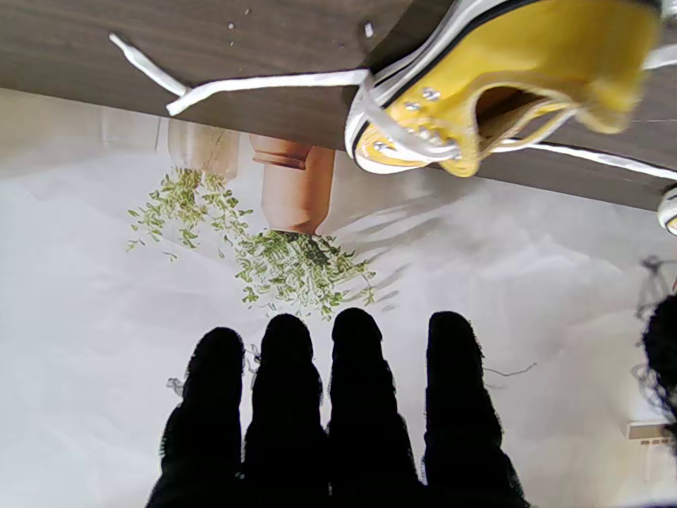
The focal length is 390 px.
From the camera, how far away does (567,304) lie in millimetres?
574

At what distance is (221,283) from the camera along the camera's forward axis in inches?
17.57

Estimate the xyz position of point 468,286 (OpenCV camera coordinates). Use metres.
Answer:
(0.180, 0.046, 0.537)

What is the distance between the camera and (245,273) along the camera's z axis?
45.3 cm

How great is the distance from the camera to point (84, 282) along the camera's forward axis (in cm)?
40.4

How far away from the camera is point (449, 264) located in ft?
1.74

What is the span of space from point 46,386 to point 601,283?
735mm

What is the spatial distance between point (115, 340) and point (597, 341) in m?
0.66

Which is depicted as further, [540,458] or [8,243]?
[540,458]

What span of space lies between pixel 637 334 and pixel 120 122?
776mm

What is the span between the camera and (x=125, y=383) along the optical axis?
1.355 feet

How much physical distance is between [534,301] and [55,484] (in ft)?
2.06

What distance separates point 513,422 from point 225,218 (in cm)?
48.3

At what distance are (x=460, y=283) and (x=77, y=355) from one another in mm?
471

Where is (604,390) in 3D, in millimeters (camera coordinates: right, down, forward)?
(405, 208, 588)

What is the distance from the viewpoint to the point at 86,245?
15.96 inches

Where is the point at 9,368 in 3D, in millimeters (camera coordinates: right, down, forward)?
(-335, 117, 378)

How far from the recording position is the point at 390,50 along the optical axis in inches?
8.56

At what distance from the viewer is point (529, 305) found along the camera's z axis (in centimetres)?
56.1

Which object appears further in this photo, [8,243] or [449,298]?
[449,298]

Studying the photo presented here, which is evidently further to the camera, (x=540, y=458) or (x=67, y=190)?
(x=540, y=458)
